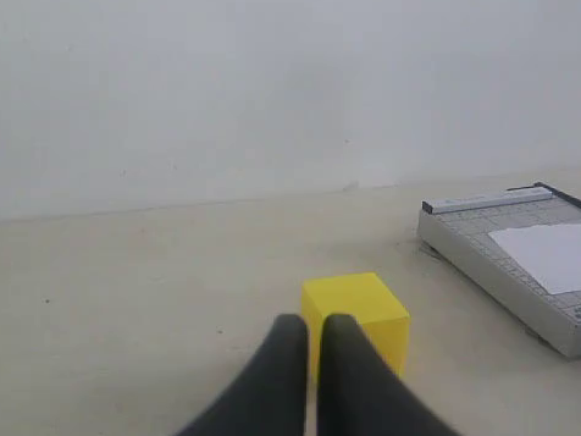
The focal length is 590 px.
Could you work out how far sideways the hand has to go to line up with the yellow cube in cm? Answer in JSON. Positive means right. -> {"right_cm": 3.9}
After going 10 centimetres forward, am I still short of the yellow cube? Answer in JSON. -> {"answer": true}
